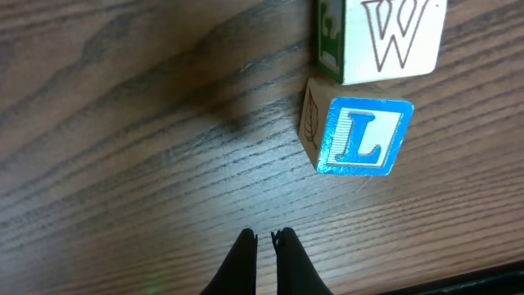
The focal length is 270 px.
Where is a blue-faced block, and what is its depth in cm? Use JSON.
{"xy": [355, 115], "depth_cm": 8.8}
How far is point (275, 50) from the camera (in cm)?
10.5
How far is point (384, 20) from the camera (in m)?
0.075
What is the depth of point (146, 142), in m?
0.117
